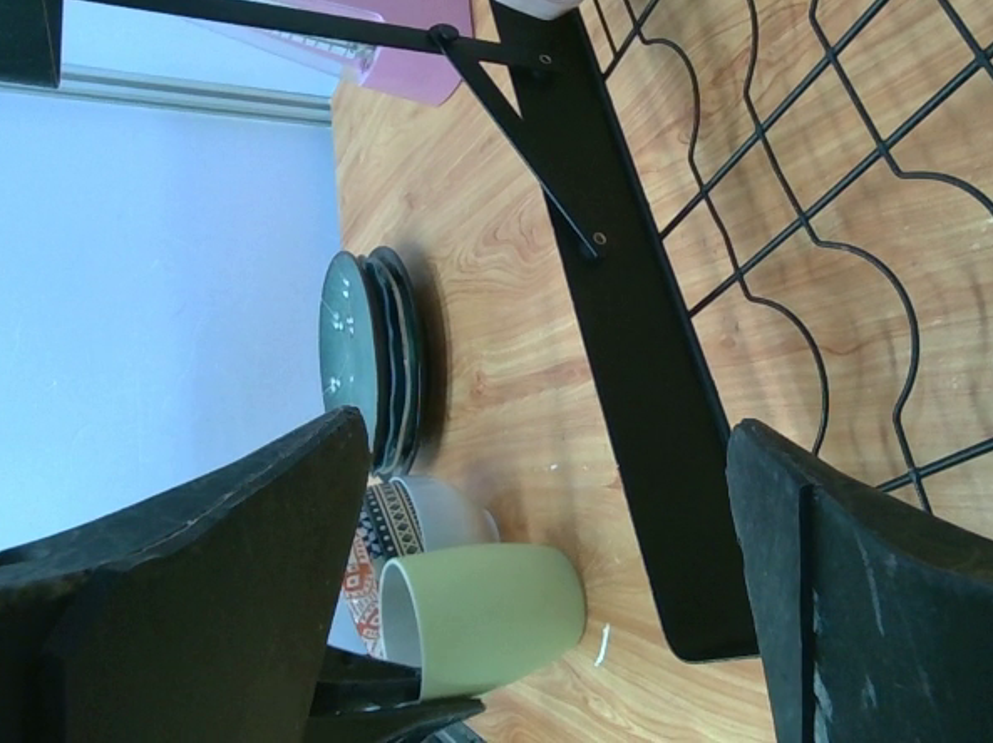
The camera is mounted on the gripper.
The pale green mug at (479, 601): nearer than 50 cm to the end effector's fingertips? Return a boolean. true
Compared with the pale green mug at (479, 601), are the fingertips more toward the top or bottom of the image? top
